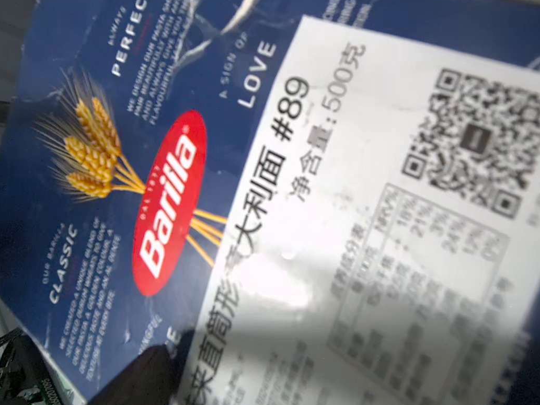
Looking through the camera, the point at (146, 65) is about 4.5 inches away.
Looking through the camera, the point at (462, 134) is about 2.4 inches away.
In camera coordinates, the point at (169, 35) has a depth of 4.2 inches.
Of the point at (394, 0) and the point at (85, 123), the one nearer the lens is the point at (394, 0).
